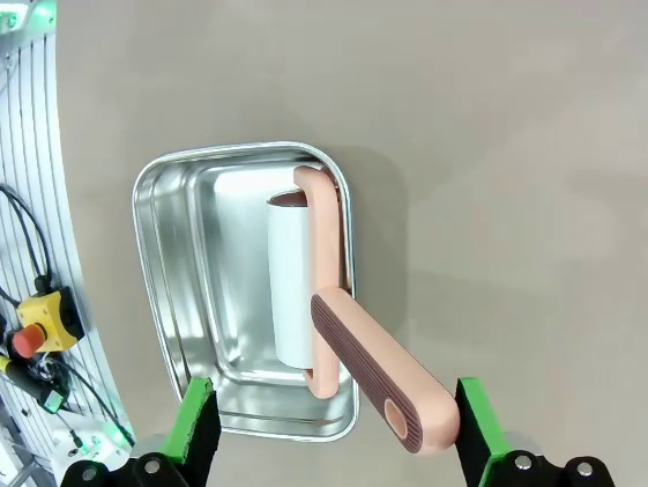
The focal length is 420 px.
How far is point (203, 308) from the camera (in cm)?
29.3
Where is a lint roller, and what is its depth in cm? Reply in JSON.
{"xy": [415, 404], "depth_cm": 12.1}
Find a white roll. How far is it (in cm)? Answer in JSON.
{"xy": [289, 249], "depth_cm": 22.5}
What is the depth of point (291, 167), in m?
0.255
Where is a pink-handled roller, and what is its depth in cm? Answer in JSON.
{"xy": [322, 378], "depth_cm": 23.9}
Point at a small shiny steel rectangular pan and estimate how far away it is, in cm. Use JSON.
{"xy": [199, 199], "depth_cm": 27.0}
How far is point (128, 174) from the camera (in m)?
0.275
